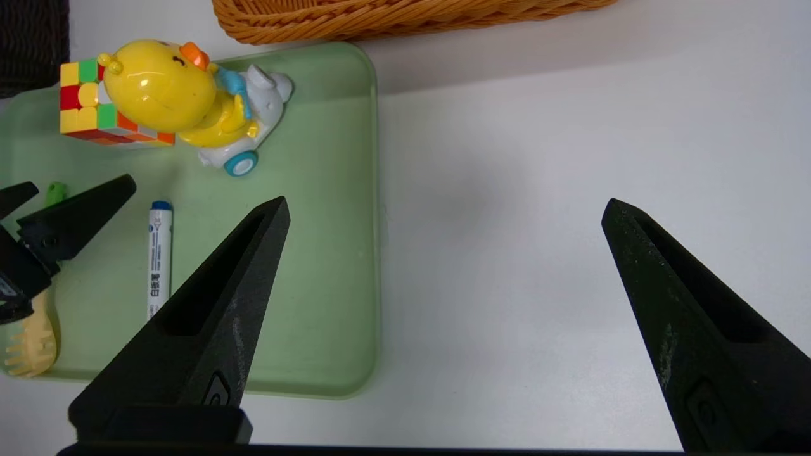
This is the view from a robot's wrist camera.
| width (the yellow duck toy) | 54 millimeters |
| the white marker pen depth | 334 millimeters |
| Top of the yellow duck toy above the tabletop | 124 millimeters |
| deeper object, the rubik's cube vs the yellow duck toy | the rubik's cube |
